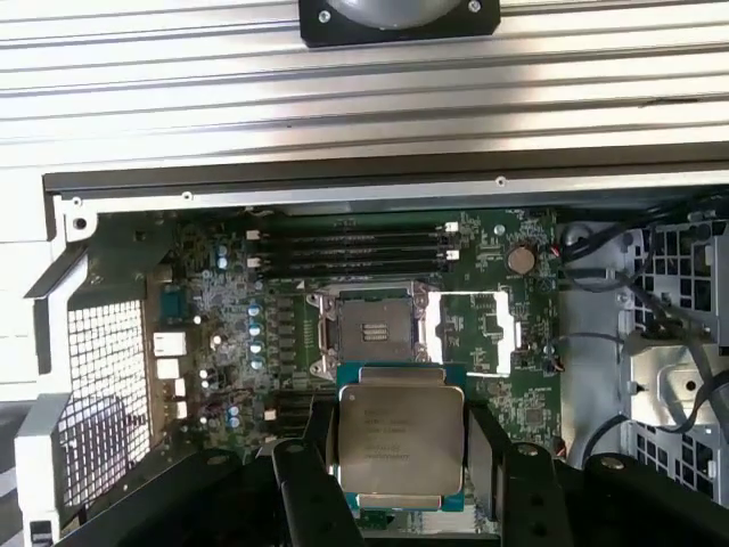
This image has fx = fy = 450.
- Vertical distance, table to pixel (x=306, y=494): 11 centimeters
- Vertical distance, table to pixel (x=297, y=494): 11 centimeters
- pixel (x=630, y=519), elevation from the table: 11 centimeters
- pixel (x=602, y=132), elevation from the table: 0 centimeters
